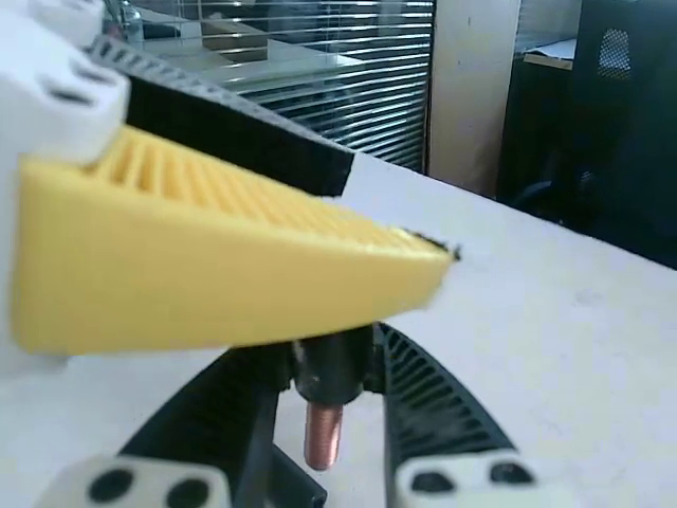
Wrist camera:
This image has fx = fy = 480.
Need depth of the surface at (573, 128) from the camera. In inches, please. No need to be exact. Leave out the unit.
27

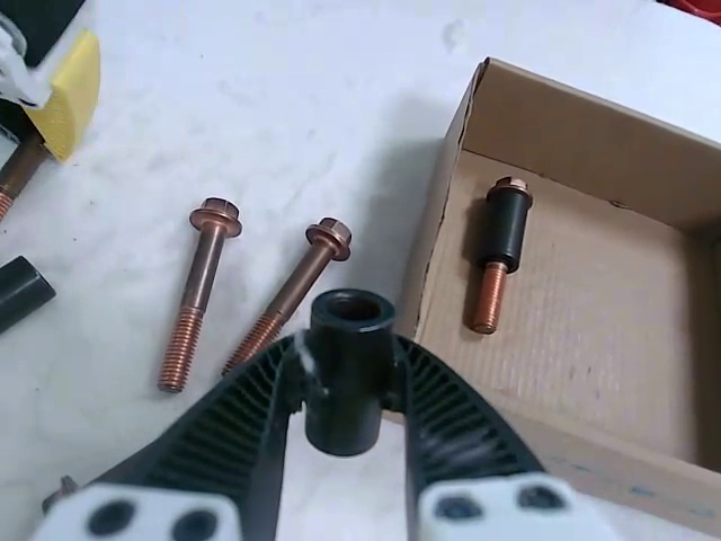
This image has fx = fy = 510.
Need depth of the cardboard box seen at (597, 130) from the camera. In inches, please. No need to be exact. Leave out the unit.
10

